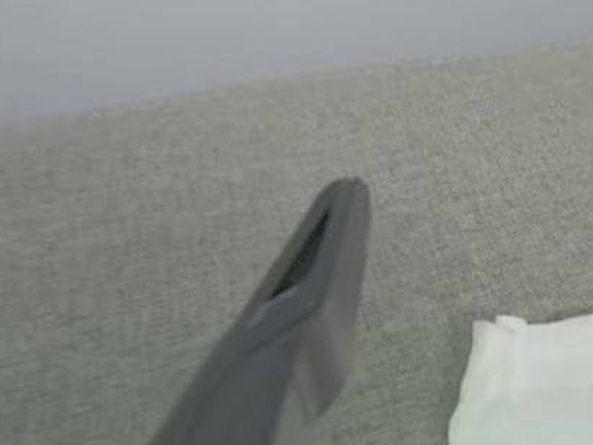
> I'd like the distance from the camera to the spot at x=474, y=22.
Roughly 36.1 centimeters.
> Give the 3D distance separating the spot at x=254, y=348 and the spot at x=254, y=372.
Roughly 0.3 centimeters.
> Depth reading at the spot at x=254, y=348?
Roughly 8.4 centimeters.
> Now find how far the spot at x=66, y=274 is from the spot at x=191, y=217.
Roughly 3.6 centimeters.
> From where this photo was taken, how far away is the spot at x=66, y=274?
Roughly 23.2 centimeters.
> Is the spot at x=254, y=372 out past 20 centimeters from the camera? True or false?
False.
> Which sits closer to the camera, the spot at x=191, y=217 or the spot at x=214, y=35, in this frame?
The spot at x=191, y=217.
